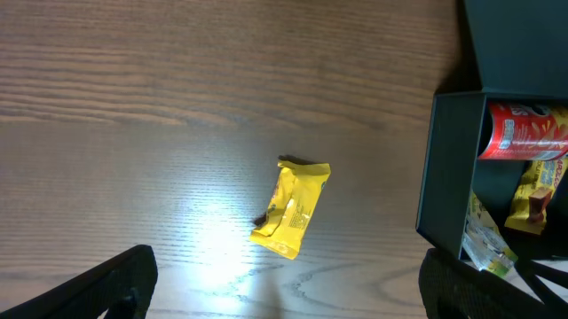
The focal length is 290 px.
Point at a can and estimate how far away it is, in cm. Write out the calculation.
Position in the image: (525, 129)
Edge pixels: (523, 159), (524, 104)
Apparent size = √((524 − 523)² + (159 − 104)²) = 55 px
True size ≈ 5.9 cm
Depth = focal length × true size / apparent size = 290 × 5.9 / 55 = 31.1 cm
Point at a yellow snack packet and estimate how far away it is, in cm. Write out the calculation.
Position in the image: (303, 178)
Edge pixels: (271, 250), (305, 164)
Apparent size = √((305 − 271)² + (250 − 164)²) = 92 px
True size ≈ 11.2 cm
Depth = focal length × true size / apparent size = 290 × 11.2 / 92 = 35.3 cm
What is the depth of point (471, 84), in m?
0.357
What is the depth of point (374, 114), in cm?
35.3
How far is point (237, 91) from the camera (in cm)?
33.3
